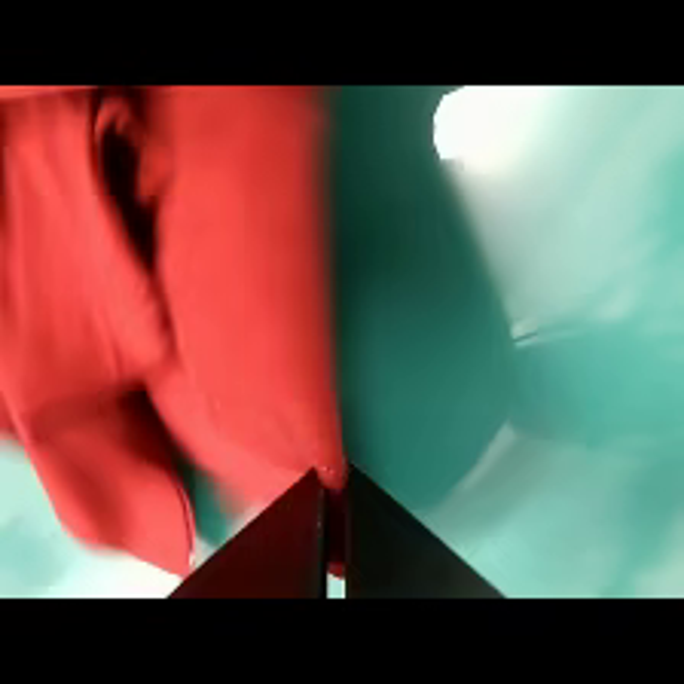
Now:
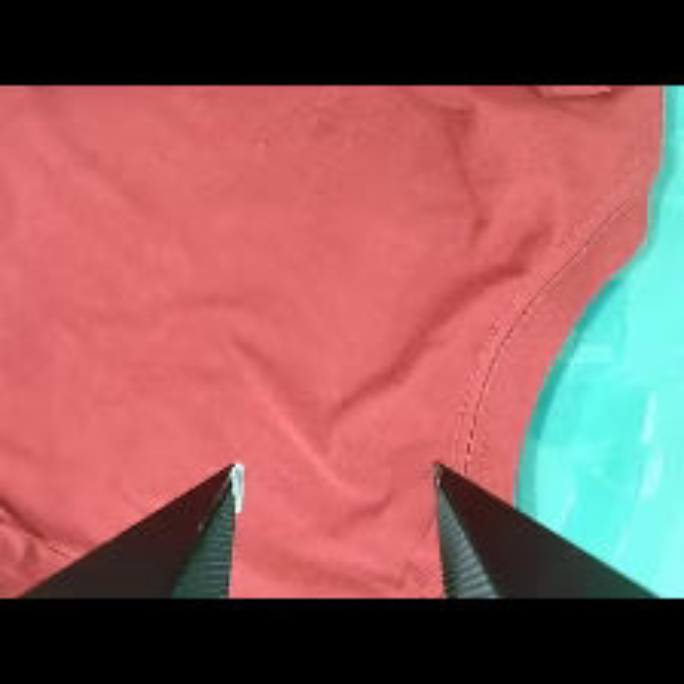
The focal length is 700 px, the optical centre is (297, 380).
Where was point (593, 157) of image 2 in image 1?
out of view
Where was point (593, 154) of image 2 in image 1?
out of view
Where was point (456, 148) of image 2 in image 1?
out of view
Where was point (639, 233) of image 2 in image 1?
out of view
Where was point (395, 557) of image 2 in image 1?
out of view
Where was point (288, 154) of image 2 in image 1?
out of view
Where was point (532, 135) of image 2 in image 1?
out of view
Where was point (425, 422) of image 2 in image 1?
out of view
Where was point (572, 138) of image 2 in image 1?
out of view
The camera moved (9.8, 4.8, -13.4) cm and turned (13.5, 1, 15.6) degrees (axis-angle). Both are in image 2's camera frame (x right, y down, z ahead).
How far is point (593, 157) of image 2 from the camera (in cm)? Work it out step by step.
Match in image 1: out of view, so can't triangulate
Estimated depth ~ 31.7 cm
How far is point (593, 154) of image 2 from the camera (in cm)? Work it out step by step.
Match in image 1: out of view, so can't triangulate
Estimated depth ~ 31.6 cm
